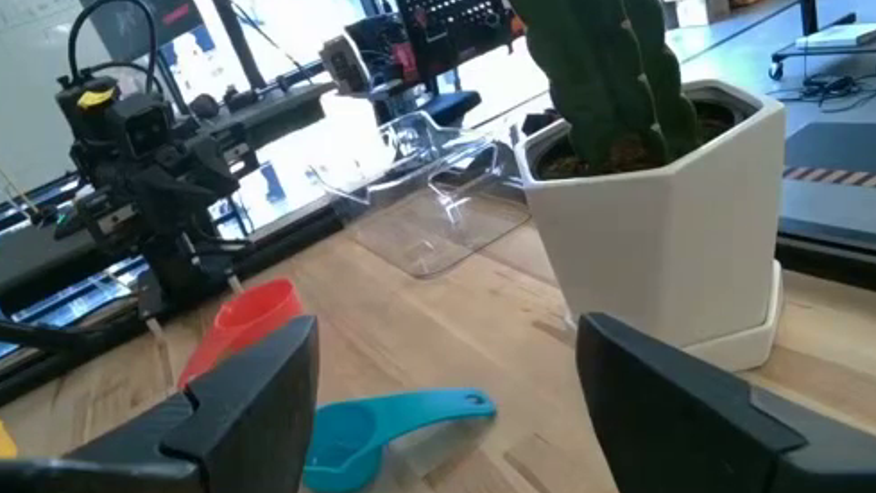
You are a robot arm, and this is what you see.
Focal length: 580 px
Q1. If you stood in front of the camera looking at it, would the red cup at 255,314 be on your right?
A1. yes

Q2. Reading the photo row by row from the top, which of the red cup at 255,314 or the light blue cup at 362,423 would you reach first?
A2. the red cup

Q3. In the camera's view, shifting the gripper which way, right or left, would widen the sideways gap to the red cup at 255,314?
A3. right

Q4. In a NumPy image array indexed as img[row, col] with row 0 at the top, is the row index of the red cup at 255,314 larger than that of the light blue cup at 362,423?
A4. no

